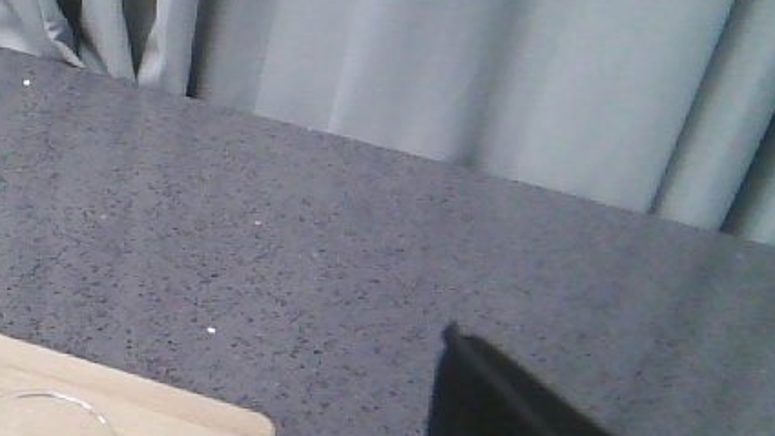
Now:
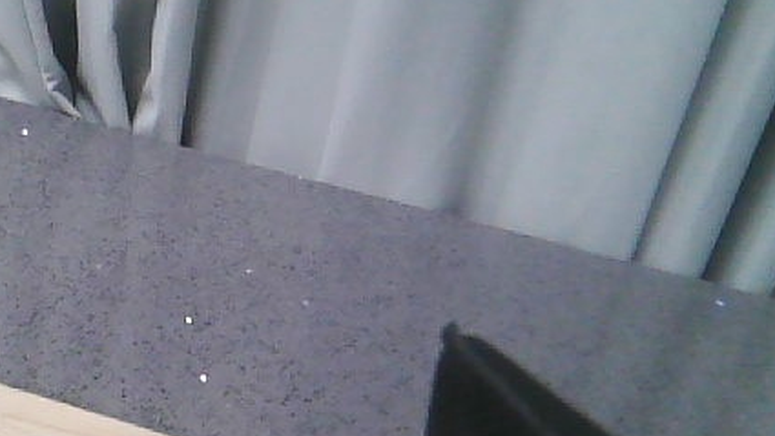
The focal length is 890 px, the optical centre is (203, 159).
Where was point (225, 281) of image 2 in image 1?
[232, 233]
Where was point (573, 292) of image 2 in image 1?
[589, 245]
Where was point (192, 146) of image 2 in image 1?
[198, 97]
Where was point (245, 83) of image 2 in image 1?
[253, 32]
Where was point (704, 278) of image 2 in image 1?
[724, 230]
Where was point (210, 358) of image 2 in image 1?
[217, 310]
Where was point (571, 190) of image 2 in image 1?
[588, 141]
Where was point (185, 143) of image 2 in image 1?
[191, 93]
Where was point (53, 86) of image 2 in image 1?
[56, 35]
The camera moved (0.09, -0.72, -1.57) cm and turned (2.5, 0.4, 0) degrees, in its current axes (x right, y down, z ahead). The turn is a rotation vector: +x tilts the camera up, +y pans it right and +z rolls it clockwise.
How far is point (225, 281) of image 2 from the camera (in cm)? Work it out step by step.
Same point in image 1: (232, 233)
Lens distortion: small
With the camera's turn undone = (232, 233) rotated by (-2.5, -0.4, 0) degrees = (226, 272)
Disparity in y = 272 - 281 = -9 px, too small to triangulate
Depth: about 54.8 cm
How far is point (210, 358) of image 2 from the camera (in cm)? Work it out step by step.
Same point in image 1: (217, 310)
Lens distortion: small
With the camera's turn undone = (217, 310) rotated by (-2.5, -0.4, 0) degrees = (211, 350)
Disparity in y = 350 - 358 = -8 px, too small to triangulate
Depth: about 47.9 cm
